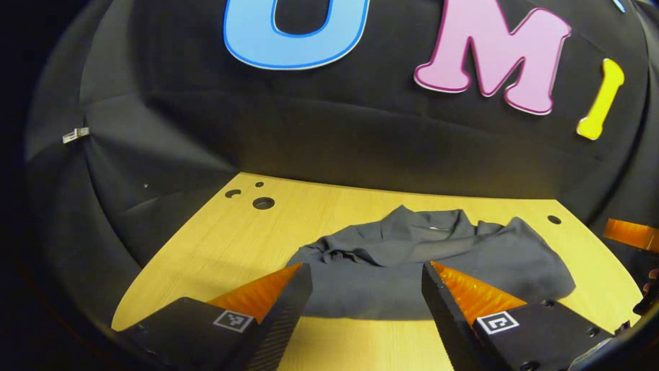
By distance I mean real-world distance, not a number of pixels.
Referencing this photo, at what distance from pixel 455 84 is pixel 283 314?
46.8 centimetres

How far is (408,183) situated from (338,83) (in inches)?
13.02

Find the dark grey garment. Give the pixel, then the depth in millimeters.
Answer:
[412,268], 367 millimeters

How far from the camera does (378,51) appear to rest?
0.346 m

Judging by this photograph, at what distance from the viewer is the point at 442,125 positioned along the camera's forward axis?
425mm

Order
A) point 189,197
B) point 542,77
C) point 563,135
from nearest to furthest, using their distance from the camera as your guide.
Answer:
point 542,77 < point 563,135 < point 189,197

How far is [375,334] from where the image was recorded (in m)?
0.257

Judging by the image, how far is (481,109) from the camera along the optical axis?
1.238ft

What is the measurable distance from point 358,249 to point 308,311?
16.2cm

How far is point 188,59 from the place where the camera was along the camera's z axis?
1.299ft

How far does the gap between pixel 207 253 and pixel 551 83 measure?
0.826m

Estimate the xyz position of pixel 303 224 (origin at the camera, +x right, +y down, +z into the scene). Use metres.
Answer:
(-0.057, 0.095, 0.489)

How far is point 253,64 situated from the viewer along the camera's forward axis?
39.0 cm

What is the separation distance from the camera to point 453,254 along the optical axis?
15.43 inches

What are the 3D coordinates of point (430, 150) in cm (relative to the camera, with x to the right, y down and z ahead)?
(22.5, -8.7, 47.7)

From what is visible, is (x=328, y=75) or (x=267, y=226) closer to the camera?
(x=328, y=75)

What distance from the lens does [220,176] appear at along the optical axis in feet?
2.213

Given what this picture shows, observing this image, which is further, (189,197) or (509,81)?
(189,197)
